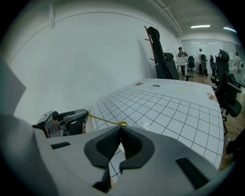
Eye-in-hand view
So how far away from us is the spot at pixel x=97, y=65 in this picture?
63.2 centimetres
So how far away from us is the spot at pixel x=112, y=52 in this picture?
67.4 centimetres
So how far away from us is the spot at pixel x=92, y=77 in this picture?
63.6 centimetres
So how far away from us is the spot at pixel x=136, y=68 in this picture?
92.7 centimetres
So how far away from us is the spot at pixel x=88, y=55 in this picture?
54.4 centimetres
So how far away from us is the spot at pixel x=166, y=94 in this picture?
40.3 centimetres
